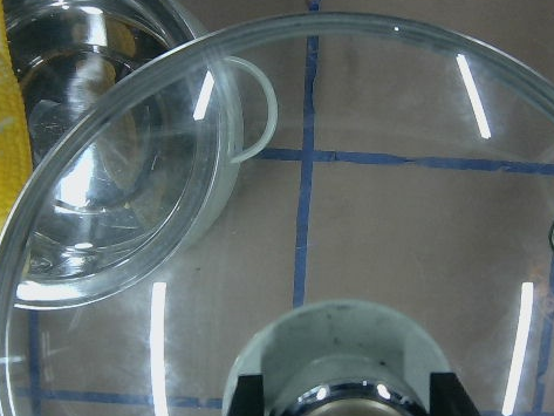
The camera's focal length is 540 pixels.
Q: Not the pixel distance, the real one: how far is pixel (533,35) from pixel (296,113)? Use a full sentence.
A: distance from pixel (533,35) to pixel (296,113) is roughly 8.6 inches
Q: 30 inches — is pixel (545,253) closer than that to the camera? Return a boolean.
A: true
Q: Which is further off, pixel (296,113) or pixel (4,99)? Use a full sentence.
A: Seen from the camera, of pixel (296,113) and pixel (4,99) the further one is pixel (296,113).
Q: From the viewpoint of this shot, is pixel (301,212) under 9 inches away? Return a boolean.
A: false
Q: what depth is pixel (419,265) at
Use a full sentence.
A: The estimated depth of pixel (419,265) from the camera is 19.3 inches.
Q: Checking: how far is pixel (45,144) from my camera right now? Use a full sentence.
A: Pixel (45,144) appears at a camera distance of 17.6 inches.
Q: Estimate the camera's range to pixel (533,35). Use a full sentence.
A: Pixel (533,35) lies at roughly 18.1 inches from the camera.
